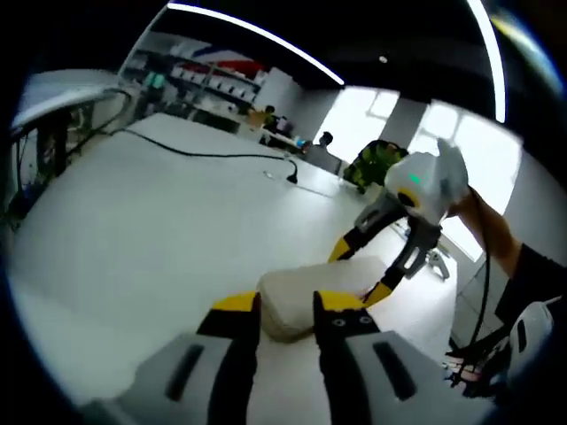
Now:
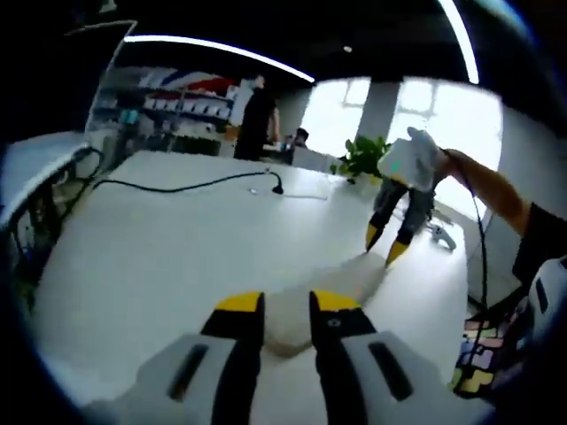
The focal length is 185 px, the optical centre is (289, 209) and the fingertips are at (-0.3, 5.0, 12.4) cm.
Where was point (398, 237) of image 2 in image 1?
[401, 254]
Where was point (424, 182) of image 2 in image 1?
[441, 208]
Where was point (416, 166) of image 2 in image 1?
[440, 185]
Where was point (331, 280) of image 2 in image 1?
[333, 275]
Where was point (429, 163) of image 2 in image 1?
[456, 186]
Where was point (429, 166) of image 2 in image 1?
[455, 189]
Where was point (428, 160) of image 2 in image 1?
[457, 182]
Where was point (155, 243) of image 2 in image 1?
[162, 197]
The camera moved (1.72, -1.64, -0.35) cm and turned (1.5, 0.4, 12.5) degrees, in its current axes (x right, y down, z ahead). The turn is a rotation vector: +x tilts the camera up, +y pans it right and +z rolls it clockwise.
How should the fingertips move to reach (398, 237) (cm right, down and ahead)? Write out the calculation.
Same point in image 1: (401, 254)
Lens distortion: too large to triangulate
Estimated depth ≈ 23.6 cm
Right of the camera ≈ 16.0 cm
Down from the camera ≈ 4.2 cm
From the fingertips = (right, down, depth) - fingertips = (16.0, 4.2, 23.6) - (-0.3, 5.0, 12.4) = (16.3, -0.8, 11.2) cm
Between the fingers? no
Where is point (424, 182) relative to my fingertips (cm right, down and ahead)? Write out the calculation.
Same point in image 1: (441, 208)
Lens distortion: too large to triangulate
Estimated depth ≈ 17.7 cm
Right of the camera ≈ 16.3 cm
Down from the camera ≈ -3.2 cm
From the fingertips = (right, down, depth) - fingertips = (16.3, -3.2, 17.7) - (-0.3, 5.0, 12.4) = (16.6, -8.2, 5.3) cm
Between the fingers? no
